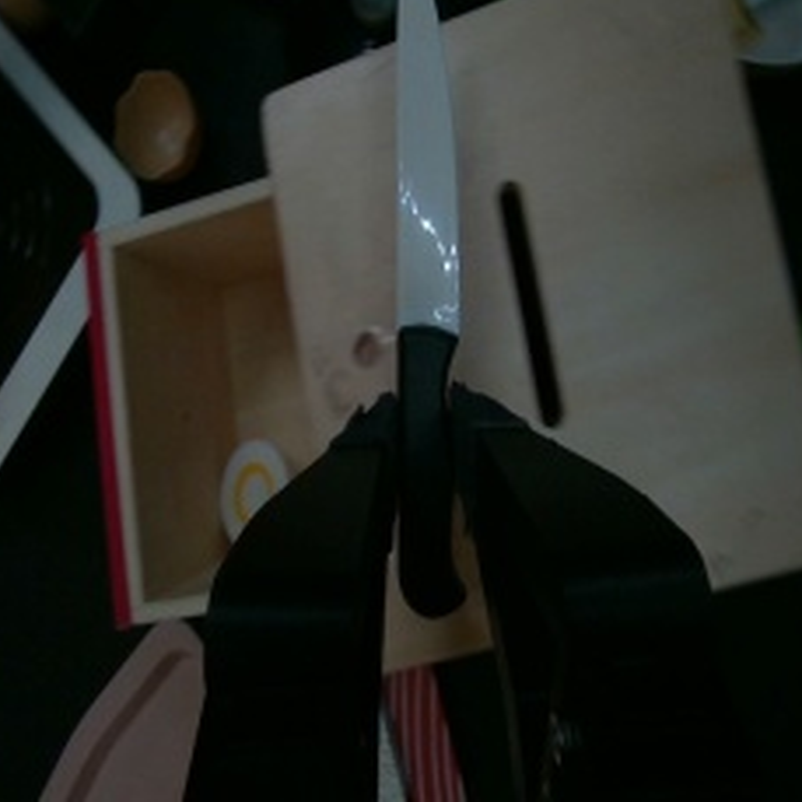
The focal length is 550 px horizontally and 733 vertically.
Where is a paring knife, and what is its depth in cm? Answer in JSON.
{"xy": [429, 257], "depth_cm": 13.2}
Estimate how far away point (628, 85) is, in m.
0.17
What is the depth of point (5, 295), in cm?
29.3
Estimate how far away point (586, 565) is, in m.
0.07
